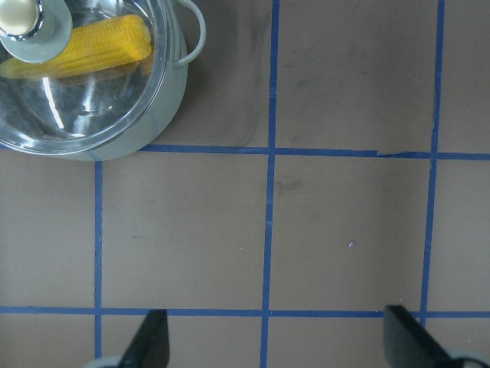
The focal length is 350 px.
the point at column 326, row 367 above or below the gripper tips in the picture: below
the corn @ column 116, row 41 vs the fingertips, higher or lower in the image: higher
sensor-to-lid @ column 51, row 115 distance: 427 millimetres
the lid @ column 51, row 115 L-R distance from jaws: left: 249 millimetres
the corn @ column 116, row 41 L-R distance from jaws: left: 159 millimetres
